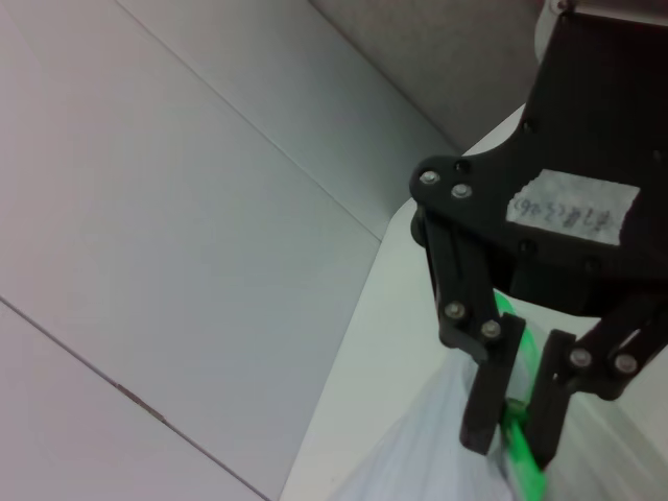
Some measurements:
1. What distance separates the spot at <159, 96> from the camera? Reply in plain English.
It's about 0.669 m away.
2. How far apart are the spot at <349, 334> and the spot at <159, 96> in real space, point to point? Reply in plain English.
Approximately 0.319 m.
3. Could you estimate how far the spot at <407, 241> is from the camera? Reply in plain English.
Its depth is about 0.724 m.
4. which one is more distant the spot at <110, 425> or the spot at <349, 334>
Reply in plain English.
Looks like the spot at <349, 334>.
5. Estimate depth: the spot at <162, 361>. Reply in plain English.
The camera is 0.514 m from the spot at <162, 361>.
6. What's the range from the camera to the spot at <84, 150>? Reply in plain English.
Looks like 0.566 m.
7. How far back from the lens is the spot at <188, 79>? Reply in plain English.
About 0.717 m.
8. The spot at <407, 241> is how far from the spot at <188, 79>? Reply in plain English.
About 0.307 m apart.
